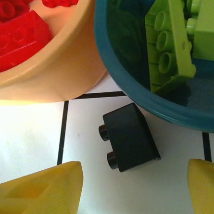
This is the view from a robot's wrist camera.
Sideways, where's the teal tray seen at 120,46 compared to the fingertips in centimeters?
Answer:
Left by 0.7 cm
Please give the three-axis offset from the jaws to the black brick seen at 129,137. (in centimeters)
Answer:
Left by 0.2 cm, up by 0.6 cm and forward by 1.8 cm
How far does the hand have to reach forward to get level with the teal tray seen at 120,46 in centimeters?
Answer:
2.7 cm
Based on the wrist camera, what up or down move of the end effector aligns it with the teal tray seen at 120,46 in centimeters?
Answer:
Up by 5.5 cm
